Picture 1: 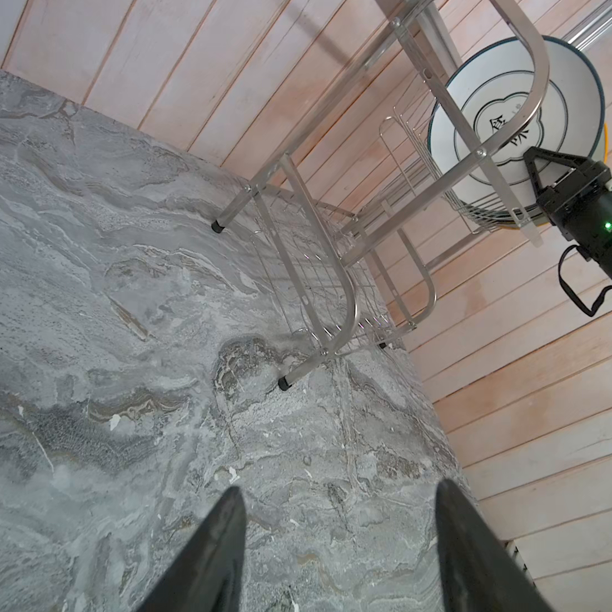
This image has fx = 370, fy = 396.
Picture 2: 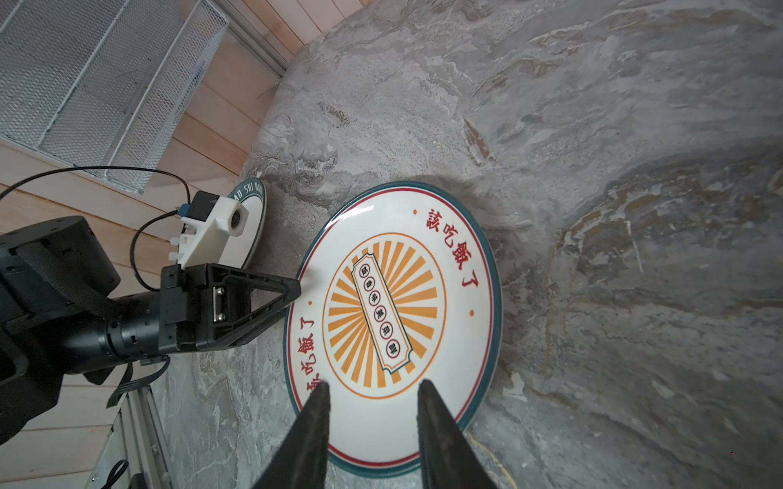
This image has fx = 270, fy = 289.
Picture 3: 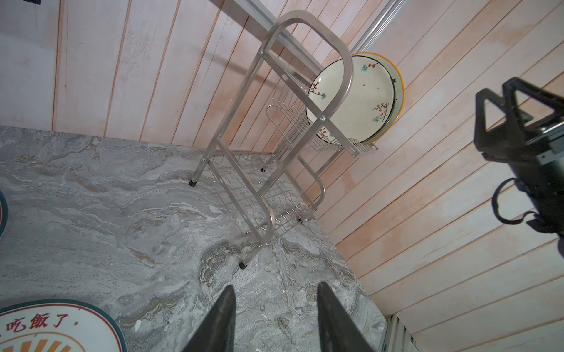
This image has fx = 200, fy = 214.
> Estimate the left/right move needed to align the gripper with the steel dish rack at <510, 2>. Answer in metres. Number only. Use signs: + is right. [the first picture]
0.153
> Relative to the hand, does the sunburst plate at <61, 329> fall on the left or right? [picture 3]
left
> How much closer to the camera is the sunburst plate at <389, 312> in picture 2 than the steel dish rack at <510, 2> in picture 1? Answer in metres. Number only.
0.110
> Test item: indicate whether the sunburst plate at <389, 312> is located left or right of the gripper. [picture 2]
right
